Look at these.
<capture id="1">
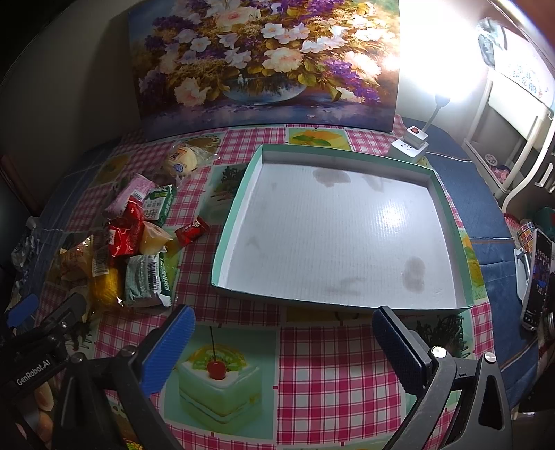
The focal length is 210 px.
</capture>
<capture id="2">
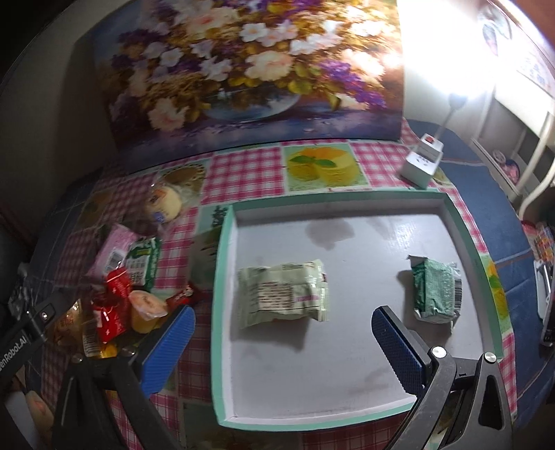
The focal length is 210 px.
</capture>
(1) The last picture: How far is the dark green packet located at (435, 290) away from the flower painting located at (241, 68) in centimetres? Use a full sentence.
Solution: The flower painting located at (241, 68) lies at a distance from the dark green packet located at (435, 290) of about 40.6 cm.
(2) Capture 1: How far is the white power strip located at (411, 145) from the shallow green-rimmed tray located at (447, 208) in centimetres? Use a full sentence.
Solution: The 3D distance between the white power strip located at (411, 145) and the shallow green-rimmed tray located at (447, 208) comes to 14.7 cm.
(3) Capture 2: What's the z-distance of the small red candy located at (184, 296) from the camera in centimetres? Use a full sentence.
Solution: The camera sees the small red candy located at (184, 296) at a depth of 20.2 cm.
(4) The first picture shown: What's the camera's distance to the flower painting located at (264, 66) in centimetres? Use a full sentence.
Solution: From where the picture was taken, the flower painting located at (264, 66) is about 31.0 cm away.
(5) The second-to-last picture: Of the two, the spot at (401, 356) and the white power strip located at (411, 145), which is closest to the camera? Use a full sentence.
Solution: Of the spot at (401, 356) and the white power strip located at (411, 145), the camera is closer to the spot at (401, 356).
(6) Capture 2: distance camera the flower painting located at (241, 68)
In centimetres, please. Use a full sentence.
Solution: The camera is separated from the flower painting located at (241, 68) by 25.9 cm.
